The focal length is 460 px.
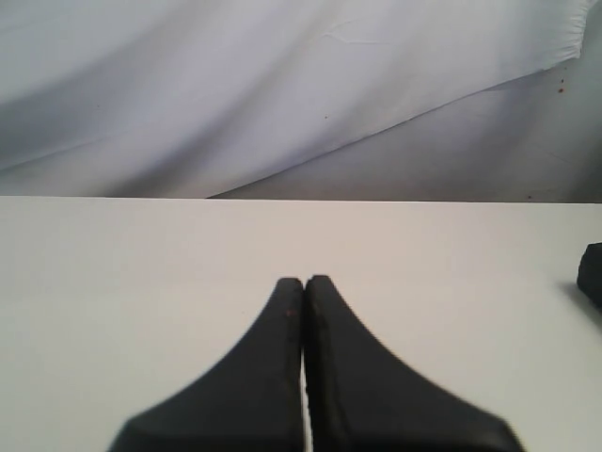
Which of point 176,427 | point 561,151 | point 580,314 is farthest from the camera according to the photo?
point 561,151

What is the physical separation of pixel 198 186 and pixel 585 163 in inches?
34.35

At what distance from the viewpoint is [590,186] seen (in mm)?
1096

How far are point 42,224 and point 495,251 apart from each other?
23.06 inches

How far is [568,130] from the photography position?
1.033 meters

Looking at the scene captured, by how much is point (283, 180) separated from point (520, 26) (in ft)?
1.828

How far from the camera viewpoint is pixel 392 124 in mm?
963

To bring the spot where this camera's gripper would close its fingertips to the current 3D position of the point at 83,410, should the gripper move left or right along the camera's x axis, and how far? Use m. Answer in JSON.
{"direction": "left", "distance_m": 0.162}

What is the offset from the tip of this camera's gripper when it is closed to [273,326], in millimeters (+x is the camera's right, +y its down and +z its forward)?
(-7, -9, -31)

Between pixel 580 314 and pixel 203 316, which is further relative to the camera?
pixel 580 314

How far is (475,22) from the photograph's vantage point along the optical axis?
901mm

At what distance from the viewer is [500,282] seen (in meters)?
0.533

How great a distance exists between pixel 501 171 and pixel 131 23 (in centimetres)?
82.4

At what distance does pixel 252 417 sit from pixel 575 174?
47.67 inches

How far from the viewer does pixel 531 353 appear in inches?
16.86

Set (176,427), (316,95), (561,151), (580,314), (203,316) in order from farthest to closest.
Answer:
1. (561,151)
2. (316,95)
3. (580,314)
4. (203,316)
5. (176,427)

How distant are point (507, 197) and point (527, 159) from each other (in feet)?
0.313

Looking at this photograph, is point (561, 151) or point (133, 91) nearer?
point (133, 91)

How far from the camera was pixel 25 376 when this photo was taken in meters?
0.374

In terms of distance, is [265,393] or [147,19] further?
[147,19]

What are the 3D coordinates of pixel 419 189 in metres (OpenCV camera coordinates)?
(0.273, -0.035, 1.047)

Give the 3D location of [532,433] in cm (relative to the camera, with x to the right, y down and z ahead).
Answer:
(17.4, 17.0, 34.9)

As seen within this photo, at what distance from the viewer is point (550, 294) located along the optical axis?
1.698 feet

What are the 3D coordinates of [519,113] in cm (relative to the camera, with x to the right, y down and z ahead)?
(47.2, -19.7, 100.1)

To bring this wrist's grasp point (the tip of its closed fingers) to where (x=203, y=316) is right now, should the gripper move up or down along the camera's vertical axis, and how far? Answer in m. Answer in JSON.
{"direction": "down", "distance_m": 0.076}

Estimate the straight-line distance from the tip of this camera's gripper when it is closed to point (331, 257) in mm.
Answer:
450

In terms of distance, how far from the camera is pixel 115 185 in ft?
3.016
